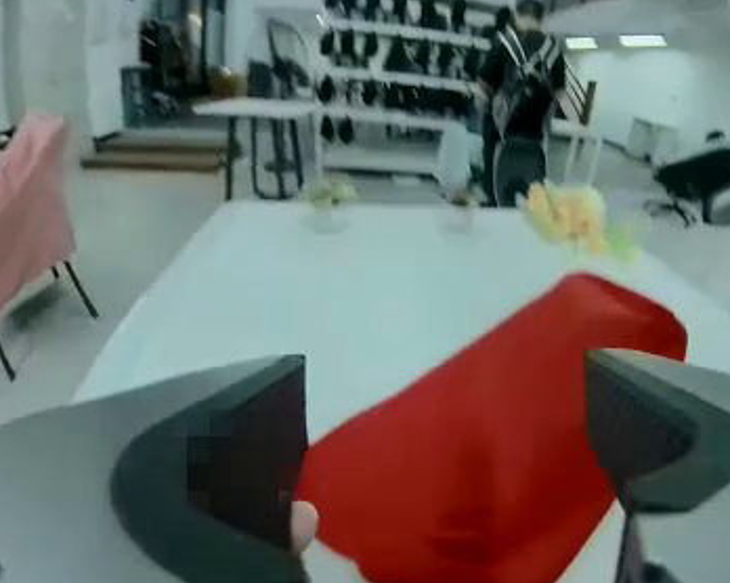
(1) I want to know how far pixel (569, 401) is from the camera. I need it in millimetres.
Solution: 239 mm
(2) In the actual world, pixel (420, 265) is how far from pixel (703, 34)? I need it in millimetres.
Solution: 6562 mm
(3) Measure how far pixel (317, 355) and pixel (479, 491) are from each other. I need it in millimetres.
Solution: 191 mm
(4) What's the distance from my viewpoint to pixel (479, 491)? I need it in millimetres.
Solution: 209 mm
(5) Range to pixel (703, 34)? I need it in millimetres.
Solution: 1966 mm
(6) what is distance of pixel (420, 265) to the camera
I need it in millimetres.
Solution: 455 mm
